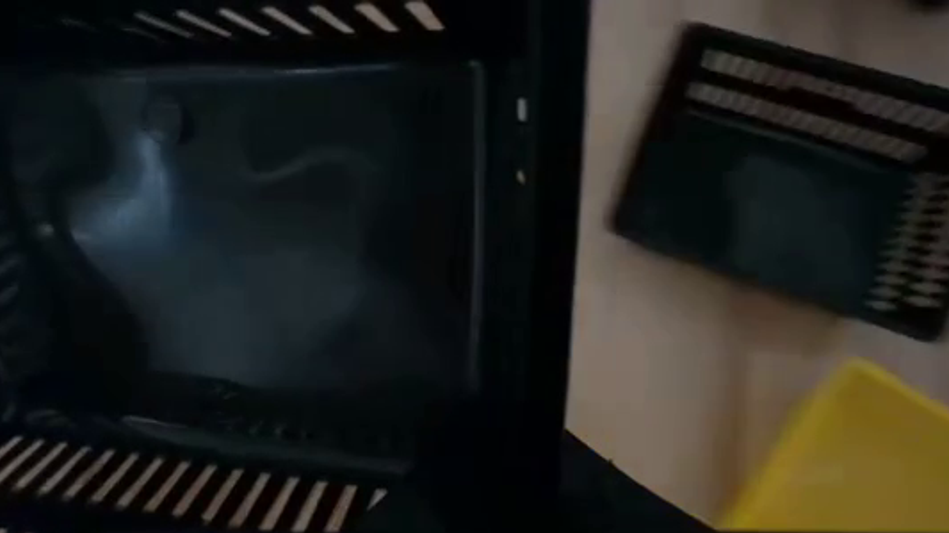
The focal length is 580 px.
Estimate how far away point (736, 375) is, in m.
0.312
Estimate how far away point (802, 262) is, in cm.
31.1
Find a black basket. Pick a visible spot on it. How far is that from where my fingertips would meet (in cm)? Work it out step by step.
Where the fingertips would meet: at (502, 427), depth ≈ 11.0 cm
Black basket: at (814, 170), depth ≈ 31.6 cm
Ahead = object depth − fingertip depth = 31.6 − 11.0 = 20.6 cm
Right of the fingertips ≈ 19.2 cm
Down from the fingertips ≈ -10.6 cm
Straight-line distance = √(ahead² + right² + down²) = √(20.6² + 19.2² + (-10.6)²) = 30.1 cm
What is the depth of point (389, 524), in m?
0.060
